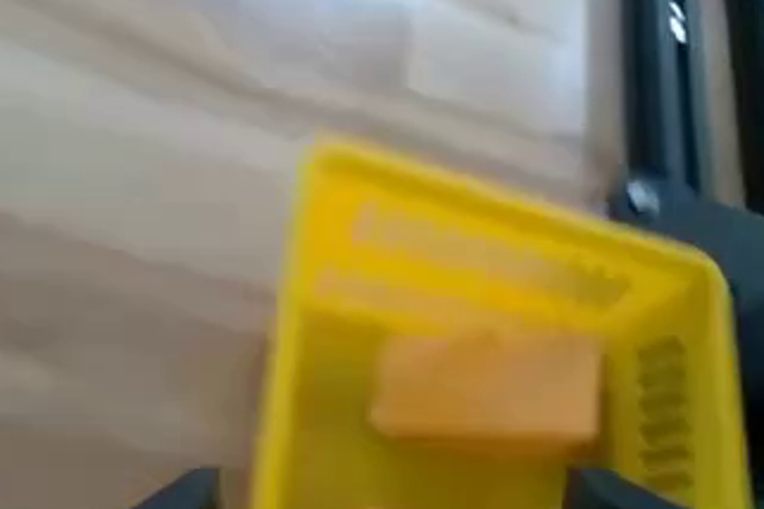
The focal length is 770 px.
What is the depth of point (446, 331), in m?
0.220
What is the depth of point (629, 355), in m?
0.212
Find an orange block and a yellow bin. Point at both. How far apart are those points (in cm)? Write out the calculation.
Orange block: at (491, 388), depth ≈ 20.1 cm
Yellow bin: at (427, 253), depth ≈ 19.1 cm
Gap in the image plane ≈ 3.8 cm
Depth gap = 20.1 − 19.1 = 1.0 cm
Straight-line distance = √(gap in the image plane² + depth gap²) = √(3.8² + 1.0²) = 3.9 cm
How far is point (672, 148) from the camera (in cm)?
26.5
